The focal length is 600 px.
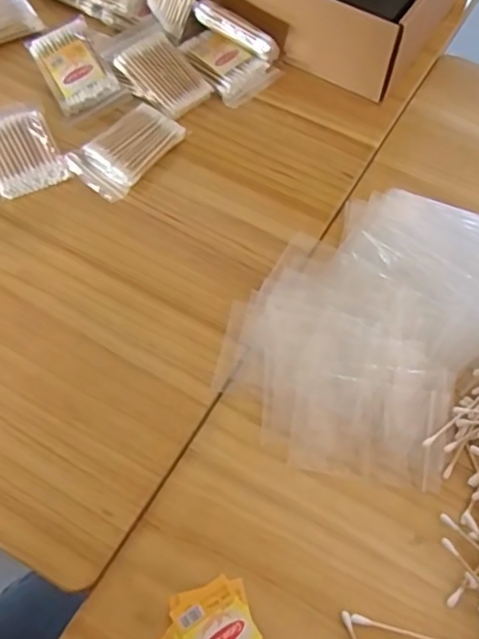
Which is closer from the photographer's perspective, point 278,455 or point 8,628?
point 278,455

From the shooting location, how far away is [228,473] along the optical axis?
1.325 ft

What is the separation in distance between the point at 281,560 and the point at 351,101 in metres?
0.399

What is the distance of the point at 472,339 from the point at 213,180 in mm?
244

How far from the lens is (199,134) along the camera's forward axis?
52.2 centimetres

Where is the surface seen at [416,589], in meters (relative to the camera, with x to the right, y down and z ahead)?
(0.110, 0.168, 0.367)

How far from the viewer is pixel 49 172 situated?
489 mm

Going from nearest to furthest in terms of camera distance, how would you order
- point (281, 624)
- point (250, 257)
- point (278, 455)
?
point (281, 624), point (278, 455), point (250, 257)

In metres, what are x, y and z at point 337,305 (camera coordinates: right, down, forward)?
(0.072, -0.011, 0.435)

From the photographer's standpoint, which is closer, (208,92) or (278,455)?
(278,455)

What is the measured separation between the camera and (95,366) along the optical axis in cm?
42.3

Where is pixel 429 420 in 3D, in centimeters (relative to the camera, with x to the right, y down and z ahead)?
(13.1, 6.9, 40.4)

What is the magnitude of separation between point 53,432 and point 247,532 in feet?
0.467

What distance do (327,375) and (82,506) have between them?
178 millimetres

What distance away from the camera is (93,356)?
1.403 ft

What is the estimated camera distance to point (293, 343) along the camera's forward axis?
41.8cm

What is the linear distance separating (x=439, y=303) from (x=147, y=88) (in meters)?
0.310

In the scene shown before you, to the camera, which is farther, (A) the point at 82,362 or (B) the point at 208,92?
(B) the point at 208,92

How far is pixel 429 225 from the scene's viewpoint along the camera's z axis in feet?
1.501

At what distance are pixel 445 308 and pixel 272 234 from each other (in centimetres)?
15.0

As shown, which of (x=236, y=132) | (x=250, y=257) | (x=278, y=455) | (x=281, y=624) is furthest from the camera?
(x=236, y=132)

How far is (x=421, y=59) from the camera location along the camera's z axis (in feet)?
1.886

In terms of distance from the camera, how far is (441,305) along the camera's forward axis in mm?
424
